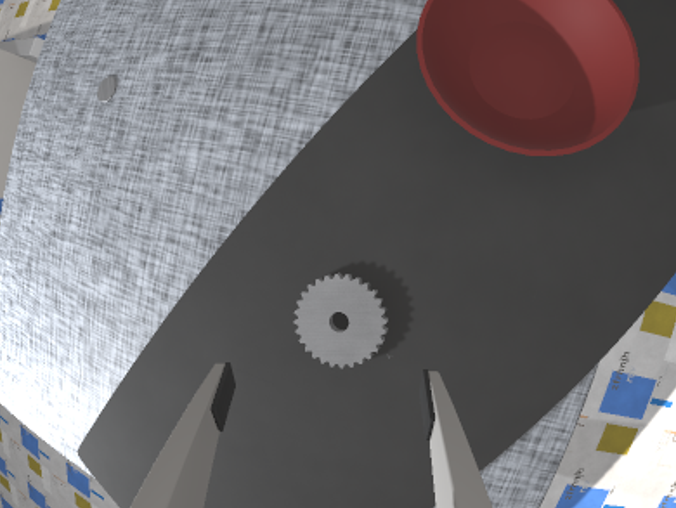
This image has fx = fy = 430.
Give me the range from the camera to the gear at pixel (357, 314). About 24.6 cm from the camera.
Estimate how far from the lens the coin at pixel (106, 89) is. The camera is 30.6 cm from the coin at pixel (106, 89).
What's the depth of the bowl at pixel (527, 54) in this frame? Approximately 21.9 cm.
